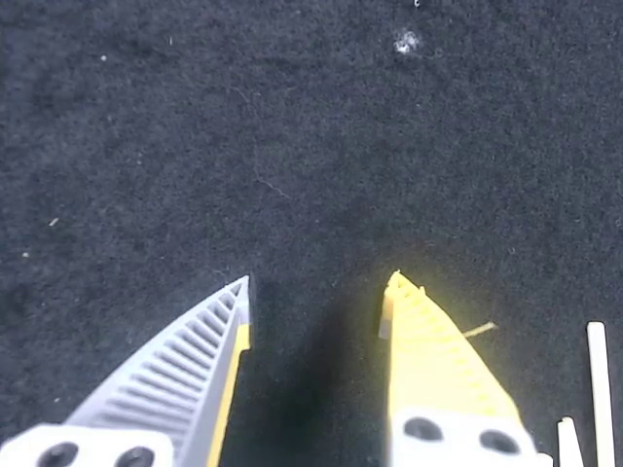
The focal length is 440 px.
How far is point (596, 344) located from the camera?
0.189 metres

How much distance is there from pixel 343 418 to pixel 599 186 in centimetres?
14.3

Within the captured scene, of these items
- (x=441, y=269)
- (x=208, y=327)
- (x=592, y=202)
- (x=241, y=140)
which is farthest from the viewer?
(x=592, y=202)

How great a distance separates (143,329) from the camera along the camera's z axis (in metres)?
0.134

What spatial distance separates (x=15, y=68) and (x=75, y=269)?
57 millimetres

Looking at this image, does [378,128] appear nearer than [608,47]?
Yes

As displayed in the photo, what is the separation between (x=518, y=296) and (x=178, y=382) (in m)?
0.141

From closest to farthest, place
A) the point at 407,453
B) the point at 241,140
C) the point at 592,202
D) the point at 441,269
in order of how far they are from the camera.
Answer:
the point at 407,453
the point at 241,140
the point at 441,269
the point at 592,202

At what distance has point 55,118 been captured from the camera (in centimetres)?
12.4

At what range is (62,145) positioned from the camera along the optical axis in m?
0.125

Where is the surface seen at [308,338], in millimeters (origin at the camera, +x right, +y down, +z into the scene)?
(-1, 35, 151)

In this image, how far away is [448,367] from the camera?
0.306 ft

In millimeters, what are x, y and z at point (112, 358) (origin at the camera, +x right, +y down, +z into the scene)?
(-59, 37, 132)

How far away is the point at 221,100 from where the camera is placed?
0.138 metres

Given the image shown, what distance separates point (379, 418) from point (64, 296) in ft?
0.370

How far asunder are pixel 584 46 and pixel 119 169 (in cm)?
18.6

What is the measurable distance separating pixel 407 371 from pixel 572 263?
0.129 m

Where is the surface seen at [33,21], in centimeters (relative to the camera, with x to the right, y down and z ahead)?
(-7.6, -5.8, 12.0)

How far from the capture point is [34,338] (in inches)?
4.91

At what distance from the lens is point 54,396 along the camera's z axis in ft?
0.416

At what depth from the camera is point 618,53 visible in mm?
186

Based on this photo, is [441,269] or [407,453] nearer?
[407,453]

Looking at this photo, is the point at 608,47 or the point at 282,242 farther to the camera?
the point at 608,47
